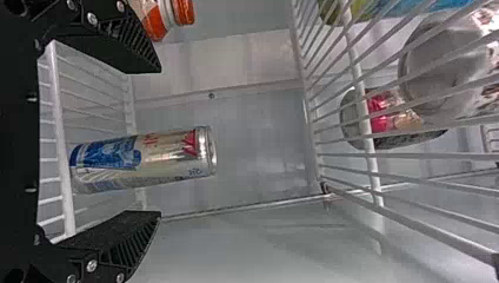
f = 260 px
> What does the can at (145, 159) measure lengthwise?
The longest side of the can at (145, 159) is approximately 13.6 centimeters.
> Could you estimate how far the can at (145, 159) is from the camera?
The can at (145, 159) sits 23.9 centimeters from the camera.
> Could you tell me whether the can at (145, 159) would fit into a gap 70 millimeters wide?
yes
